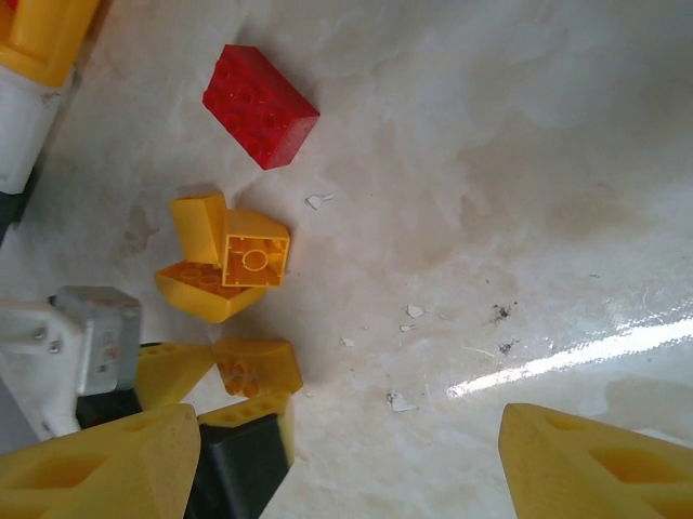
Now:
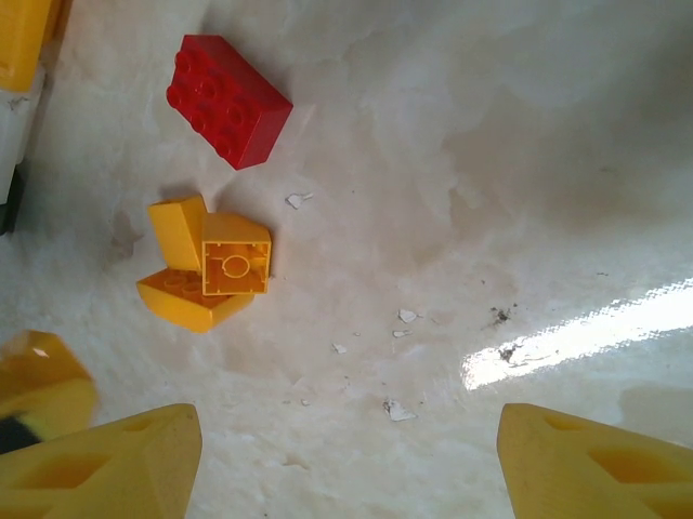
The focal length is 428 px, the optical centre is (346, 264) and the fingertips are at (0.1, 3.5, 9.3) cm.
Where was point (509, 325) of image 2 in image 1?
[509, 322]
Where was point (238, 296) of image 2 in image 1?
[254, 289]
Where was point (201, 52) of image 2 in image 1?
[240, 61]
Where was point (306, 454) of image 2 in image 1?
[307, 446]
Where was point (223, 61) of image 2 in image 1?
[259, 70]
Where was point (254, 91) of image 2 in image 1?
[286, 99]
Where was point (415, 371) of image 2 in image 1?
[419, 363]
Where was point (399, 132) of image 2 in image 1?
[418, 143]
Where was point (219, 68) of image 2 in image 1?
[255, 77]
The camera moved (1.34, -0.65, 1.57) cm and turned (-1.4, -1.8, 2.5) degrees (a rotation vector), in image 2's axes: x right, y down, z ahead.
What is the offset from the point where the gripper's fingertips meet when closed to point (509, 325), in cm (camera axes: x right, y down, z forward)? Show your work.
Same point in image 1: (509, 322)
Lens distortion: small
With the camera's turn undone = (509, 322) rotated by (1.4, 1.8, -2.5) degrees = (526, 305)
Shift in y = 305 - 325 = -20 px
Pixels from centre = 305 - 264 = 41 px
Depth = (focal length * move down - pixels from centre * move ahead) / shift = (428 * (-0.65) - 41 * 1.57) / (-20) = (-278.2 - 64.37) / (-20) = -342.57 / (-20) = 17.1 cm
Right of the camera = (x - centre x) * depth / focal length = (509 - 346) * 17.1 / 428 = 6.5 cm
Down from the camera = (y - centre y) * depth / focal length = (325 - 264) * 17.1 / 428 = 2.4 cm
Offset = (right, down, depth) - fingertips = (6.5, 2.4, 17.1) - (0.1, 3.5, 9.3) = (6.4, -1.1, 7.8) cm
Would the fingertips close on that exact spot? no
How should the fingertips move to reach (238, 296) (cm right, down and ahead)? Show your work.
Same point in image 1: (254, 289)
Lens distortion: small
With the camera's turn undone = (254, 289) rotated by (1.4, 1.8, -2.5) degrees = (269, 282)
Shift in x = 269 - 238 = 31 px
Pixels from centre = 269 - 346 = -77 px
Depth = (focal length * move right - pixels from centre * move ahead) / shift = (428 * 1.34 - (-77) * 1.57) / 31 = (573.52 - (-120.89)) / 31 = 694.41 / 31 = 22.4 cm
Right of the camera = (x - centre x) * depth / focal length = (238 - 346) * 22.4 / 428 = -5.7 cm
Down from the camera = (y - centre y) * depth / focal length = (296 - 264) * 22.4 / 428 = 1.7 cm
Offset = (right, down, depth) - fingertips = (-5.7, 1.7, 22.4) - (0.1, 3.5, 9.3) = (-5.8, -1.8, 13.1) cm
Would the fingertips close on that exact spot? no
